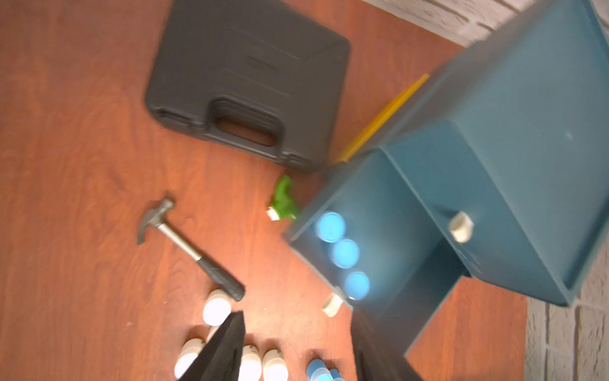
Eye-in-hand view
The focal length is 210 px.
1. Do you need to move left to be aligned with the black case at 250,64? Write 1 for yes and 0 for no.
1
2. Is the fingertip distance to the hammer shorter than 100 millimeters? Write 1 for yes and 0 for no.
0
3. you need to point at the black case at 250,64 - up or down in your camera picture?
In the picture, up.
